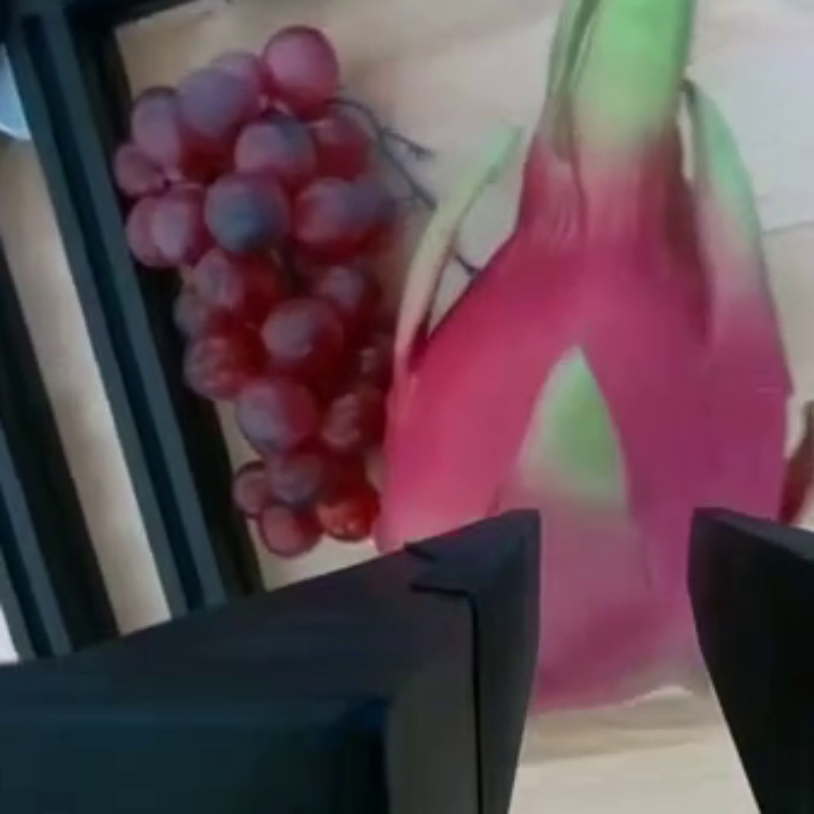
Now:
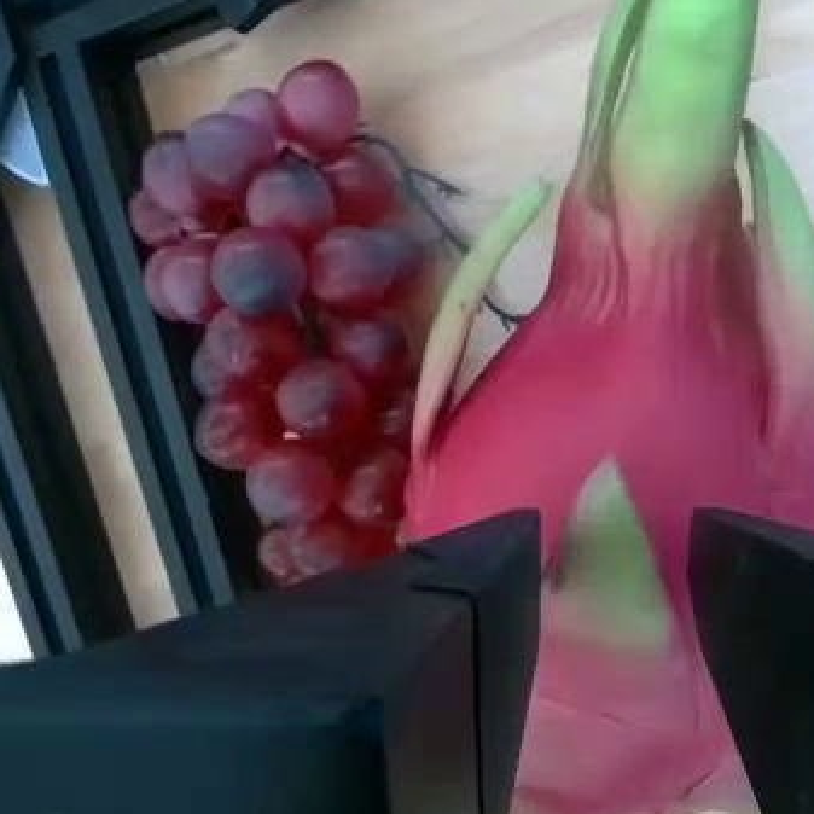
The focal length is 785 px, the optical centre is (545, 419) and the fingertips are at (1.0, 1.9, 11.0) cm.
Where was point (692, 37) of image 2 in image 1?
[641, 0]
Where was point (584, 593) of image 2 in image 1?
[543, 466]
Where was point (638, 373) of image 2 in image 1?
[598, 292]
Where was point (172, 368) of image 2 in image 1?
[151, 317]
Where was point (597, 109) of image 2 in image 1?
[560, 68]
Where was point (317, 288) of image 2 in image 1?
[300, 231]
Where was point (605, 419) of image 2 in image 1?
[568, 334]
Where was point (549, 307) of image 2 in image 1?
[518, 239]
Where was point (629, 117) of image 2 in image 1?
[587, 75]
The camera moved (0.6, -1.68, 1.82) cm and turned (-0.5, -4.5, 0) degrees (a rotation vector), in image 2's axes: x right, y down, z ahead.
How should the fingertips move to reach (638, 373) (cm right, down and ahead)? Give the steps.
In image 1: (598, 292)
Lens distortion: small
Corrected for the turn = (598, 292) rotated by (0.5, 4.5, 0) degrees = (661, 284)
Shift in y = 284 - 373 = -89 px
Pixels from centre = 284 - 419 = -135 px
Depth = (focal length * move down - pixels from centre * move ahead) / shift = (785 * (-1.68) - (-135) * 1.82) / (-89) = (-1318.8 - (-245.7)) / (-89) = -1073.1 / (-89) = 12.1 cm
Right of the camera = (x - centre x) * depth / focal length = (638 - 545) * 12.1 / 785 = 1.4 cm
Down from the camera = (y - centre y) * depth / focal length = (373 - 419) * 12.1 / 785 = -0.7 cm
From the fingertips = (right, down, depth) - fingertips = (1.4, -0.7, 12.1) - (1.0, 1.9, 11.0) = (0.4, -2.6, 1.1) cm
If I closed now, would that point be between the fingertips? no
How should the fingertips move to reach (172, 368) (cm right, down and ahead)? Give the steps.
In image 1: (151, 317)
Lens distortion: small
Corrected for the turn = (151, 317) rotated by (0.5, 4.5, 0) degrees = (225, 314)
Shift in y = 314 - 368 = -54 px
Pixels from centre = 314 - 419 = -105 px
Depth = (focal length * move down - pixels from centre * move ahead) / shift = (785 * (-1.68) - (-105) * 1.82) / (-54) = (-1318.8 - (-191.1)) / (-54) = -1127.7 / (-54) = 20.9 cm
Right of the camera = (x - centre x) * depth / focal length = (172 - 545) * 20.9 / 785 = -9.9 cm
Down from the camera = (y - centre y) * depth / focal length = (368 - 419) * 20.9 / 785 = -1.4 cm
From the fingertips = (right, down, depth) - fingertips = (-9.9, -1.4, 20.9) - (1.0, 1.9, 11.0) = (-10.9, -3.3, 9.9) cm
If I closed now, would that point be between the fingertips? no
